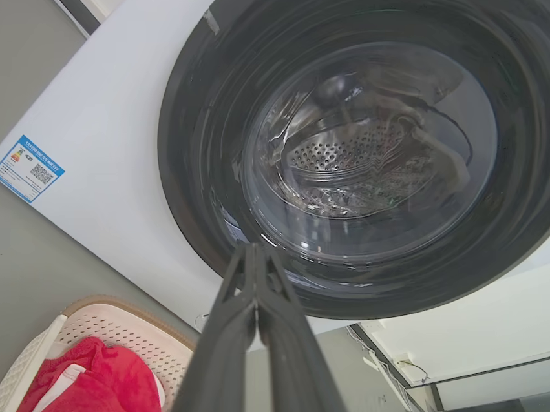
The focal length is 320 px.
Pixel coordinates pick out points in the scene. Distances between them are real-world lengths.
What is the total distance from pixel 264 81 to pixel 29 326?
0.444 metres

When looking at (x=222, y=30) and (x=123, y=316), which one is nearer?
(x=222, y=30)

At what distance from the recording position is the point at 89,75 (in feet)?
1.069

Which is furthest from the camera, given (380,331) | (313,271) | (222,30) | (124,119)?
(380,331)

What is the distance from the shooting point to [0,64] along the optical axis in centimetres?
52.6

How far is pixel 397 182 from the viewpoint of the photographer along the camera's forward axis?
0.426m

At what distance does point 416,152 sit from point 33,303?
557 mm

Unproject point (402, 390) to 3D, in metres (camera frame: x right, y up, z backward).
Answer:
(0.579, -0.844, -1.426)

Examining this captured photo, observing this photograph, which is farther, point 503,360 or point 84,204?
point 503,360

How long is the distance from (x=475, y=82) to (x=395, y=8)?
0.375ft

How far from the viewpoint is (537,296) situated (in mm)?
1094

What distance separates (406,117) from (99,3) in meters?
0.713

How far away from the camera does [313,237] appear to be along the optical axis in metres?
0.465

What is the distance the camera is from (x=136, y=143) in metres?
0.372

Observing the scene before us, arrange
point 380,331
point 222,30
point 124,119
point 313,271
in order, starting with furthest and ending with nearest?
point 380,331, point 313,271, point 124,119, point 222,30

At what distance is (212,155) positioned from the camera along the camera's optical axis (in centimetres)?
36.3

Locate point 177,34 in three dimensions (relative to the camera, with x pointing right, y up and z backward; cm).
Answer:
(-9.6, 16.9, -29.9)

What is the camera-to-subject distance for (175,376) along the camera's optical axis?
466 millimetres

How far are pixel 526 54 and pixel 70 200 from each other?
0.560 metres

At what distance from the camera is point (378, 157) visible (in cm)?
40.6

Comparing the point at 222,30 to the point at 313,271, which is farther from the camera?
the point at 313,271

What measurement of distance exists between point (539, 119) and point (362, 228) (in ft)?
0.786

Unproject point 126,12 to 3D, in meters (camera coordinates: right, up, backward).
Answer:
(-0.144, 0.188, -0.289)
